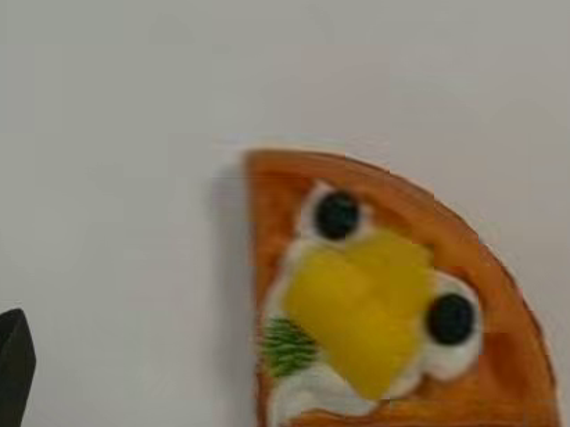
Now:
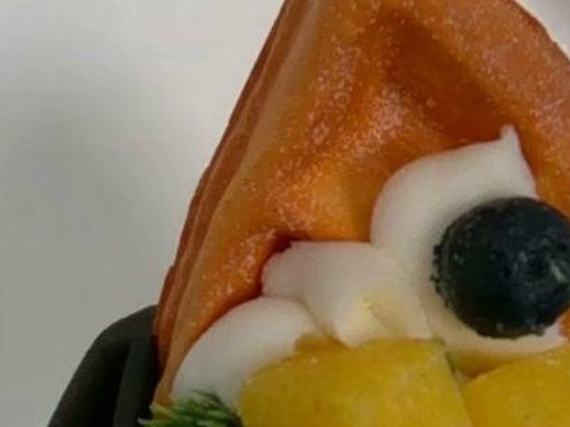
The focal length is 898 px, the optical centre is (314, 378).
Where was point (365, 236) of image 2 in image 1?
moved
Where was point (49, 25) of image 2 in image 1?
[367, 22]
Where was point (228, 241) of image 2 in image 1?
moved
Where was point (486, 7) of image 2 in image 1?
moved
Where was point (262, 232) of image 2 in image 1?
moved
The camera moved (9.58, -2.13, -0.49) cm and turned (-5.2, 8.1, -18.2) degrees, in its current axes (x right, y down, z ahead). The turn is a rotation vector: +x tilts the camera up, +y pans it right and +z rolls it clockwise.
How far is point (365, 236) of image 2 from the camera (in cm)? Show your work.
Same point in image 1: it moved, so can't triangulate
Depth by eye: about 10.2 cm
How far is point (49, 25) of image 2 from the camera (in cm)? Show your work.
Same point in image 1: (367, 22)
Lens distortion: small
Corrected for the turn = (367, 22) rotated by (5.2, -8.1, 18.2) degrees = (367, -56)
Parallax in x = 367 - 49 = 318 px
Pixels from centre = 367 - 314 = 53 px
Depth = (focal length * move right - pixels from centre * move ahead) / parallax = (898 * 9.58 - 53 * (-0.49)) / 318 = (8602.84 - (-25.97)) / 318 = 8628.81 / 318 = 27.1 cm
